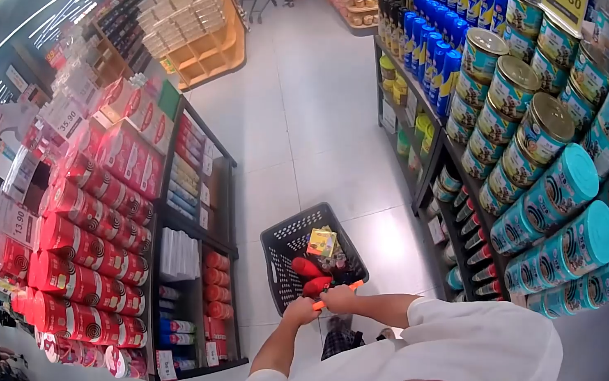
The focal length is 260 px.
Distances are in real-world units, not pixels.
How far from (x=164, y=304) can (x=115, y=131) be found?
87.6cm

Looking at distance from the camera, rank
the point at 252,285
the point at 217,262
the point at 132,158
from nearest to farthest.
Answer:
the point at 132,158 → the point at 217,262 → the point at 252,285

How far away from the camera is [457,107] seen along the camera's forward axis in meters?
0.70

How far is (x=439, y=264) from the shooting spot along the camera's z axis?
1.26 meters

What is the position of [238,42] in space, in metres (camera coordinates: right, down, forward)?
(-0.816, -1.856, 2.739)

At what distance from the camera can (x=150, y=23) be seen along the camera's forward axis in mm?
2027

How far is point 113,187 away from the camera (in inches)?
30.42

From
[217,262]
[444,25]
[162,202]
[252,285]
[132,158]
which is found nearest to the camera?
[444,25]

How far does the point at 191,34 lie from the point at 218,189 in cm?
187.3

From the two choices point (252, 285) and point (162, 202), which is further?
point (252, 285)

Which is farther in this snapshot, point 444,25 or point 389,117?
point 389,117

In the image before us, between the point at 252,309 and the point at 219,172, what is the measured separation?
1.00 metres

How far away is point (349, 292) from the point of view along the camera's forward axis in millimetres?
603

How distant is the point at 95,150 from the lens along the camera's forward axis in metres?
0.84

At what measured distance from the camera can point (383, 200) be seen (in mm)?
1661

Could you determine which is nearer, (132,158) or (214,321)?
(132,158)

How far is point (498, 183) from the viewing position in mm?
576

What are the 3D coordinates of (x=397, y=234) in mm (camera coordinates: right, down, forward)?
(592, 285, 1541)

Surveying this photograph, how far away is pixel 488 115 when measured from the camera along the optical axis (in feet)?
1.76

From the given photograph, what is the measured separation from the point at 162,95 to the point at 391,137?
1.51m

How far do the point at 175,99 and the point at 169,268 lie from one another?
3.127 feet

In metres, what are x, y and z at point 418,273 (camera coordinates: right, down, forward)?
(0.697, 0.515, 1.389)

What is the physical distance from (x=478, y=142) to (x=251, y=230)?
4.819 ft
